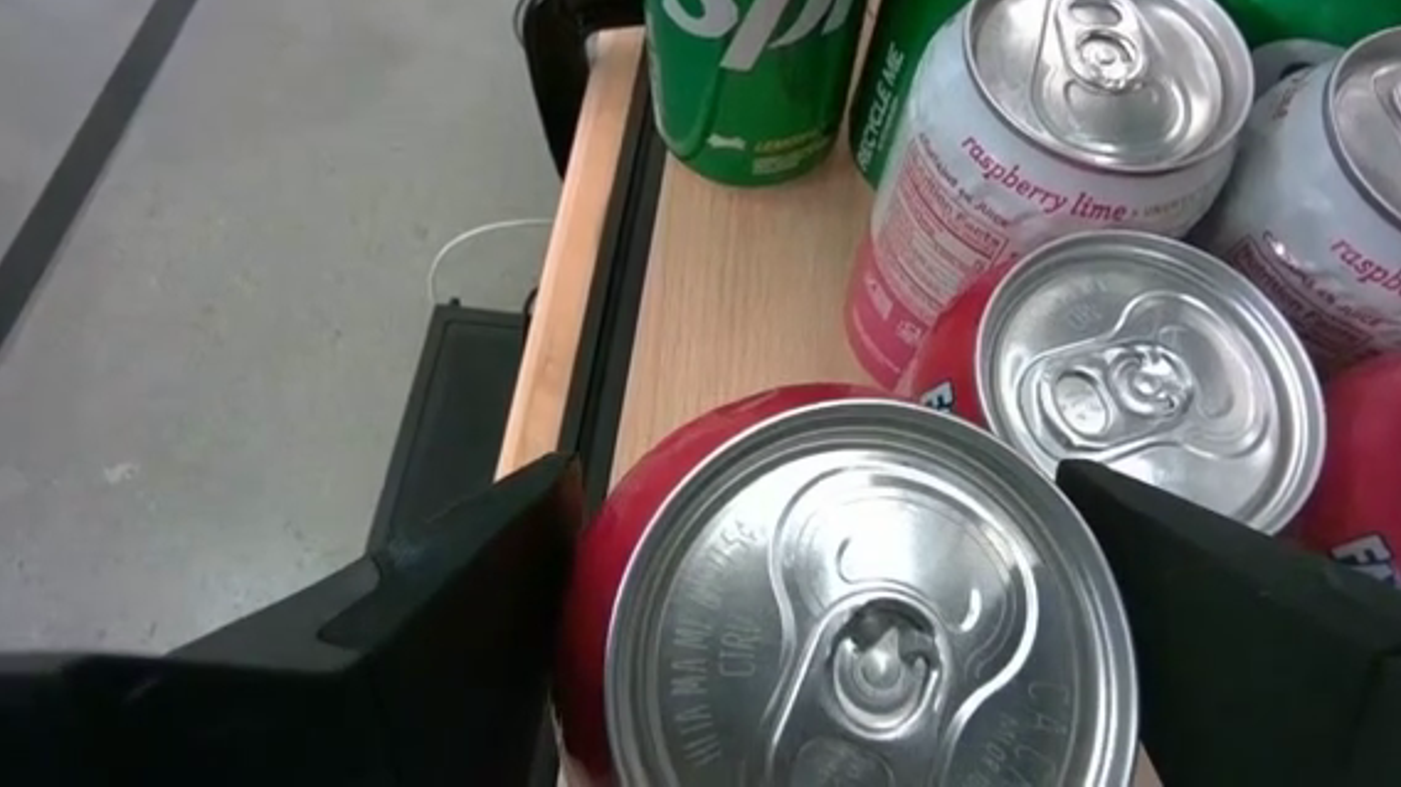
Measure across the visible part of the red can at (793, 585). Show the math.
Physical size ≈ 5.8 cm
Edge pixels: (573, 585), (1116, 585)
Size in the image = 1116 - 573 = 543 px
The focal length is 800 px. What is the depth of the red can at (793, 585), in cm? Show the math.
Depth = focal length · physical size / size in the image = 800 · 5.8 / 543 = 8.5 cm
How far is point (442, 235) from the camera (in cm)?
125.1
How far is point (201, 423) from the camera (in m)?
1.13
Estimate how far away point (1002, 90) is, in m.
0.14
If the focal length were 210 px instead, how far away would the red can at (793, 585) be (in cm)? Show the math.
Depth = focal length · physical size / size in the image = 210 · 5.8 / 543 = 2.2 cm
